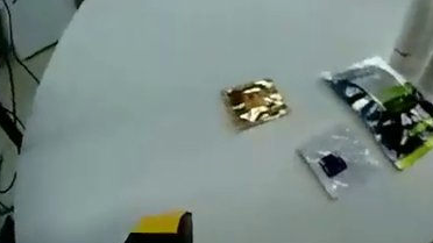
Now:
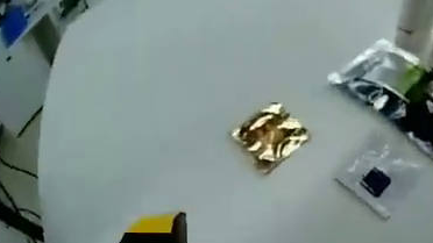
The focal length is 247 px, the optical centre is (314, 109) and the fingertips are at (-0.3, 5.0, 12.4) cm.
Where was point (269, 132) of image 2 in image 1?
[255, 100]
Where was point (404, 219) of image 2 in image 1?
[351, 204]
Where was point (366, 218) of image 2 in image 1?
[315, 192]
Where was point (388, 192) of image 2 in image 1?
[341, 176]
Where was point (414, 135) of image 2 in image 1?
[382, 139]
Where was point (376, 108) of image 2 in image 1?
[355, 108]
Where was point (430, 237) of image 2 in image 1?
[371, 229]
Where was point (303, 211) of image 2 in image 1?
[261, 168]
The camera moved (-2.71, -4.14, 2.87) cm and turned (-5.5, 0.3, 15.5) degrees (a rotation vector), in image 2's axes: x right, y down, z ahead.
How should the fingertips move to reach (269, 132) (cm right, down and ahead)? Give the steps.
In image 1: (255, 100)
Lens distortion: small
With the camera's turn undone = (255, 100) rotated by (5.5, -0.3, -15.5) degrees = (250, 93)
Disparity in y = 93 - 132 = -39 px
Pixels from centre = 93 - 109 = -16 px
Depth = (focal length * move down - pixels from centre * move ahead) / disparity = (247 * (-4.14) - (-16) * 2.87) / (-39) = (-1022.58 - (-45.92)) / (-39) = -976.66 / (-39) = 25.0 cm
Right of the camera = (x - centre x) * depth / focal length = (269 - 314) * 25.0 / 247 = -4.6 cm
Down from the camera = (y - centre y) * depth / focal length = (132 - 109) * 25.0 / 247 = 2.3 cm
Offset = (right, down, depth) - fingertips = (-4.6, 2.3, 25.0) - (-0.3, 5.0, 12.4) = (-4.3, -2.7, 12.6) cm
Between the fingers? no
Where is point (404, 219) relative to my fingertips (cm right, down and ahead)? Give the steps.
In image 1: (351, 204)
Lens distortion: too large to triangulate
Depth by eye ≈ 19.0 cm
Right of the camera ≈ 7.9 cm
Down from the camera ≈ 9.6 cm
Offset = (right, down, depth) - fingertips = (7.9, 9.6, 19.0) - (-0.3, 5.0, 12.4) = (8.2, 4.6, 6.6) cm
Between the fingers? no
